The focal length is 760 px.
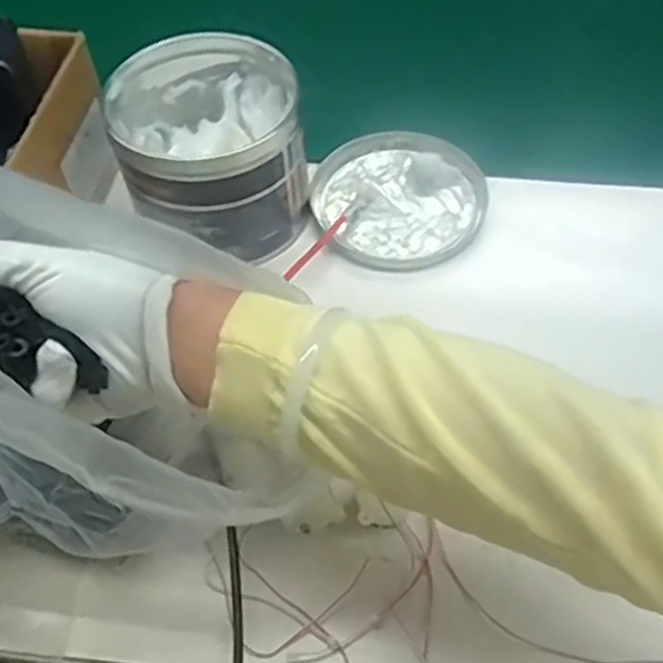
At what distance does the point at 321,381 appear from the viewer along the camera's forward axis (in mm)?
315

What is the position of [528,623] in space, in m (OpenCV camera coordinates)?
(0.104, 0.154, 0.391)

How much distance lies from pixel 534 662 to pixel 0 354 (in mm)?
303

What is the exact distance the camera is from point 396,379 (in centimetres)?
30.3

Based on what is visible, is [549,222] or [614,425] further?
[549,222]

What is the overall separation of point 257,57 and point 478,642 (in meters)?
0.41

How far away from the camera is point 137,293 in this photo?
348mm

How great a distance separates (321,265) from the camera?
0.55 m

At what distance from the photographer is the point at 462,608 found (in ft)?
1.31

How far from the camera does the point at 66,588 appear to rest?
16.38 inches

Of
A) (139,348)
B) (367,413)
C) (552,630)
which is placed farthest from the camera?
(552,630)

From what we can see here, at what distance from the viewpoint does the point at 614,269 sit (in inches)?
21.66

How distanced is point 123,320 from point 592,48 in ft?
3.56

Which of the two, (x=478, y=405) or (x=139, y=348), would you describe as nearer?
(x=478, y=405)

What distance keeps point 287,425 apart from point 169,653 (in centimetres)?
16.4

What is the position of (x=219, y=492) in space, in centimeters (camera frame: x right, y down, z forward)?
(-4.9, 7.2, 33.5)

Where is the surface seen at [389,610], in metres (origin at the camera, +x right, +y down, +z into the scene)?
(0.031, 0.148, 0.397)

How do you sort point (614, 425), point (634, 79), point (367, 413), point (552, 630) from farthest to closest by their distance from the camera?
point (634, 79) > point (552, 630) > point (367, 413) > point (614, 425)

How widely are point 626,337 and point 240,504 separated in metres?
0.33

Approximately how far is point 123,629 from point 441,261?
0.32 m

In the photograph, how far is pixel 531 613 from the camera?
0.39 m

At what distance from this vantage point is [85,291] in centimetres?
34.9

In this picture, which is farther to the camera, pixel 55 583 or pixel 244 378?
pixel 55 583
